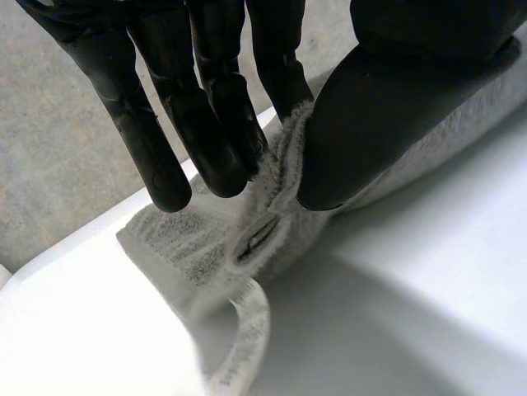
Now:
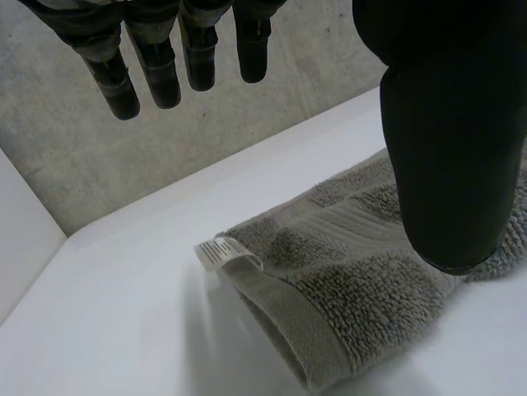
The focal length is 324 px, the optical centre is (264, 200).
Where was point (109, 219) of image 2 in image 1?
[57, 247]
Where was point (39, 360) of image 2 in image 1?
out of view
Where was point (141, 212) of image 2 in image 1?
[88, 233]
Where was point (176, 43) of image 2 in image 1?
hidden
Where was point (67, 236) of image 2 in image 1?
[11, 273]
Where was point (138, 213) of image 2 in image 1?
[86, 235]
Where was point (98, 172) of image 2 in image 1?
[38, 200]
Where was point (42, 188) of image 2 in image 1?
out of view
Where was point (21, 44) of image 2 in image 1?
out of view
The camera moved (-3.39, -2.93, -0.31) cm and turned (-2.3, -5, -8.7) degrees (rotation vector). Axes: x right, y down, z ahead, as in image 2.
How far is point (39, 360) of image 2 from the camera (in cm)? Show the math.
Same point in image 1: out of view, so can't triangulate
Depth by eye ≈ 27.4 cm
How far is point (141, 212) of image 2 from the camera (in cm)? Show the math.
Same point in image 1: (88, 233)
Lens distortion: small
Corrected for the turn = (88, 233) rotated by (2.3, 5, 8.7) degrees = (121, 195)
Parallax in x = 121 − 141 = -20 px
Pixels from centre = 121 − 264 = -143 px
Depth = (focal length × move right − pixels from centre × move ahead) / parallax = (324 × (-3.39) − (-143) × (-0.31)) / (-20) = (-1098.36 − 44.33) / (-20) = -1142.69 / (-20) = 57.1 cm
